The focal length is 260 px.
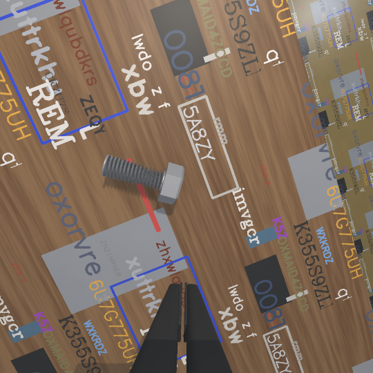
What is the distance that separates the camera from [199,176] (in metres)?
0.25

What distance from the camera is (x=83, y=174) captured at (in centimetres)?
24.0

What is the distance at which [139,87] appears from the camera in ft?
0.77

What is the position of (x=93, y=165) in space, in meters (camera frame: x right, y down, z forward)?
(-0.085, -0.019, 0.240)

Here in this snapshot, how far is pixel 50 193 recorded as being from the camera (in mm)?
240

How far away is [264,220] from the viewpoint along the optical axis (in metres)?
0.26

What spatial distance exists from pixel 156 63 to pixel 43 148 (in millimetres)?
126

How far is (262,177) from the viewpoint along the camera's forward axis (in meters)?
0.26

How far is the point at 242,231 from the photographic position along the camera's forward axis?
0.867ft

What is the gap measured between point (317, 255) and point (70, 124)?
0.902 ft

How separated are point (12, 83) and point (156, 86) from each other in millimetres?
122

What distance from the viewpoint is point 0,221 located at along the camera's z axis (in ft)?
0.79

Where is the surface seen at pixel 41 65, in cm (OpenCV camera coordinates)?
(-12.4, -10.4, 22.3)

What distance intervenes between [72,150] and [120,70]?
3.26 inches

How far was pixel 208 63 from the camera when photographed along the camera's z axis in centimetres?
23.6

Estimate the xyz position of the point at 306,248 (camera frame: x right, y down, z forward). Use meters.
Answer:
(0.124, 0.064, 0.274)

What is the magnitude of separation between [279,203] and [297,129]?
2.88 inches
